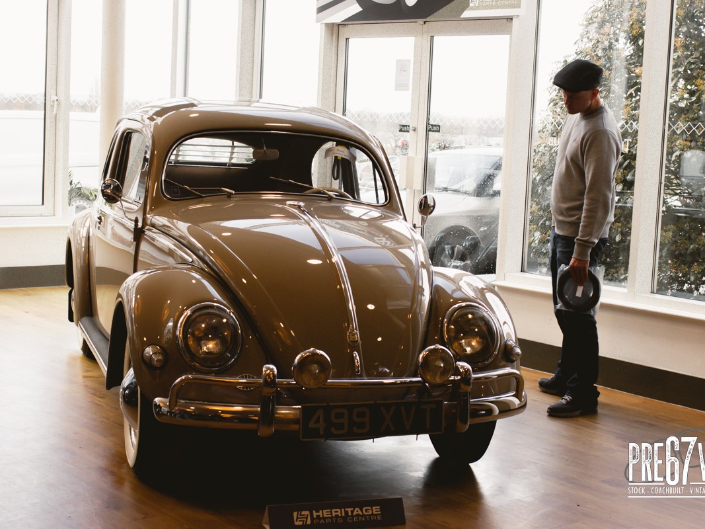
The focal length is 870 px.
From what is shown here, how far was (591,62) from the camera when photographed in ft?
15.3

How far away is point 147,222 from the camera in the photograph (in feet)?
13.2

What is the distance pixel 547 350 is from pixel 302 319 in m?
3.21

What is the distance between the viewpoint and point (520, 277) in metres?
6.43

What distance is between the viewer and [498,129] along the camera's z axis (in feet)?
22.6

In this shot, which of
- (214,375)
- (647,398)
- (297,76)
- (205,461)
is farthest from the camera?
(297,76)

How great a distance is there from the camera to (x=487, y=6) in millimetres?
6619

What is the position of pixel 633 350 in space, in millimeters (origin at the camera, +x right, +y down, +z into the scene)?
(1783, 543, 5468)

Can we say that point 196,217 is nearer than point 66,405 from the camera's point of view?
Yes

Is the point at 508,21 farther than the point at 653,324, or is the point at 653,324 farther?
the point at 508,21

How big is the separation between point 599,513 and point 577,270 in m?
1.62

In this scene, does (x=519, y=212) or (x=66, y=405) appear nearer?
(x=66, y=405)

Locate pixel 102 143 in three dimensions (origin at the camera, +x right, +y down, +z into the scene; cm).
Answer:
(-230, -111, 802)

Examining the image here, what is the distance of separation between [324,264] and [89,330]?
80.2 inches

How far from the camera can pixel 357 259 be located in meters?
3.45

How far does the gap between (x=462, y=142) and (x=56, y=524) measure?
16.1 feet

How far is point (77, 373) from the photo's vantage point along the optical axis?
5180mm

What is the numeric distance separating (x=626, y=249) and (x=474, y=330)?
9.32 feet

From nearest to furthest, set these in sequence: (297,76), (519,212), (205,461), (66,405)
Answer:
1. (205,461)
2. (66,405)
3. (519,212)
4. (297,76)

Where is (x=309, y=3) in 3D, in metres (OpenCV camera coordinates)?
(-0.43, -2.63, 8.77)

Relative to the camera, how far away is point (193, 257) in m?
3.50

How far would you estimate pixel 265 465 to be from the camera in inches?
146

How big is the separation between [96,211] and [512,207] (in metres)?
3.01
